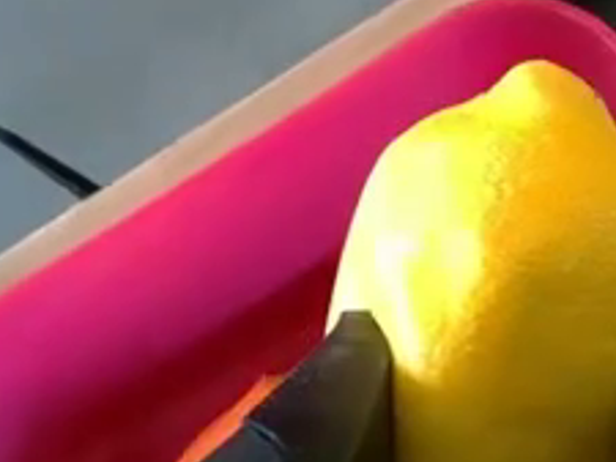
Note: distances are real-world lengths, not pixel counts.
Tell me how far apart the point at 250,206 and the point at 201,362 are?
0.040 meters

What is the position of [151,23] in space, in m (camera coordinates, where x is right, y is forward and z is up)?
(-0.211, 1.255, 0.288)

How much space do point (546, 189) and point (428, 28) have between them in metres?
0.044

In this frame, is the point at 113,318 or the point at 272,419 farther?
the point at 113,318

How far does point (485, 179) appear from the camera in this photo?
0.093 meters

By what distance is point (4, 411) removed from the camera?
145 mm

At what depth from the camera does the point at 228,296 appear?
0.498 ft

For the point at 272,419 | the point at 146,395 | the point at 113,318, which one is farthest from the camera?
the point at 146,395

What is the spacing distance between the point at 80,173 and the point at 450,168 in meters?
1.153

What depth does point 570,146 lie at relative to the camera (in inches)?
3.68

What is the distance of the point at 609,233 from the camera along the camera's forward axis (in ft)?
0.287

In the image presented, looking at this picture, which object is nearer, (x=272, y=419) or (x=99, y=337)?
(x=272, y=419)

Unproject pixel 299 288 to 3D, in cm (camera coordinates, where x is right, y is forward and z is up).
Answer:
(-0.1, 15.9, -1.0)

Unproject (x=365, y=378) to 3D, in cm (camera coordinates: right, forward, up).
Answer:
(0.6, 8.7, -1.4)

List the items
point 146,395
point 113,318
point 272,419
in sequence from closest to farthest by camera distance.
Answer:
point 272,419
point 113,318
point 146,395

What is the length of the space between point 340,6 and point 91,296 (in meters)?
1.129

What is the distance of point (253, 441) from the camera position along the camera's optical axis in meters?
0.073

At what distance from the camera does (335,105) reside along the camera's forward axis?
128mm

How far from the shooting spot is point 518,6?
0.125 meters

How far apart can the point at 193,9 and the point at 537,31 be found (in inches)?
46.35

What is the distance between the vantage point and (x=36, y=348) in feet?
0.456

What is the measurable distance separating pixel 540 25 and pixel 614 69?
0.013 meters
